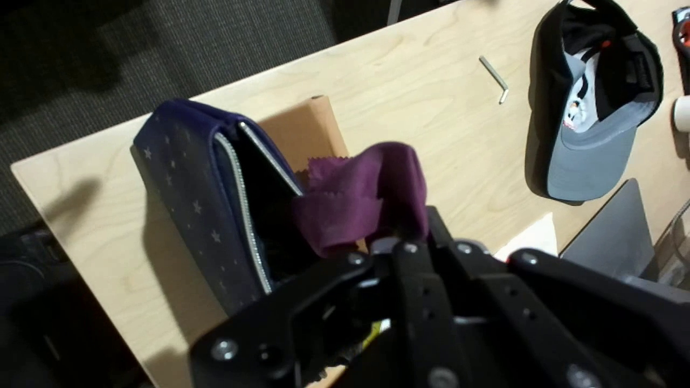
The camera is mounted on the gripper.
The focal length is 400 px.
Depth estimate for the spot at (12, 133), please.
From the viewpoint of this photo, the spot at (12, 133) is 0.811 m away.
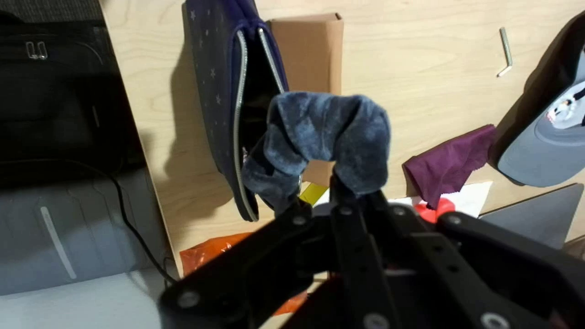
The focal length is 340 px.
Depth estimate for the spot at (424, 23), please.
From the viewpoint of this photo, the spot at (424, 23) is 0.366 m away.
